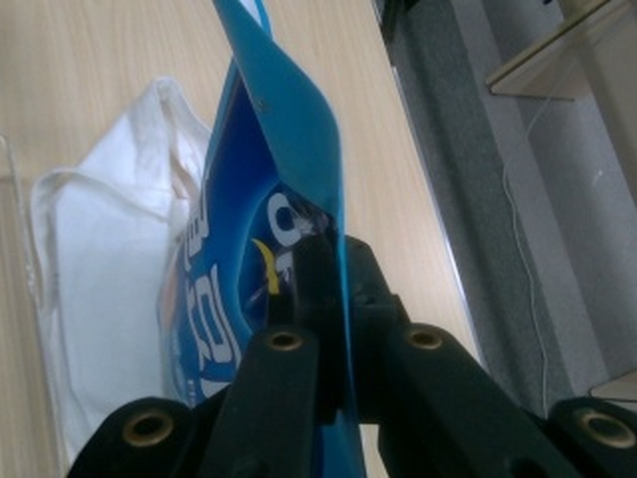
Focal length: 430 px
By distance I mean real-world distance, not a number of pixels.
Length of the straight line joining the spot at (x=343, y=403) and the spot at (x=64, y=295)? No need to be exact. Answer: 27cm
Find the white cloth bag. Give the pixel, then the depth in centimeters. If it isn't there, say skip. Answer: (x=104, y=297), 29cm
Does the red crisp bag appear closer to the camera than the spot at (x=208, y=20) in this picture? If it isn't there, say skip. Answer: skip
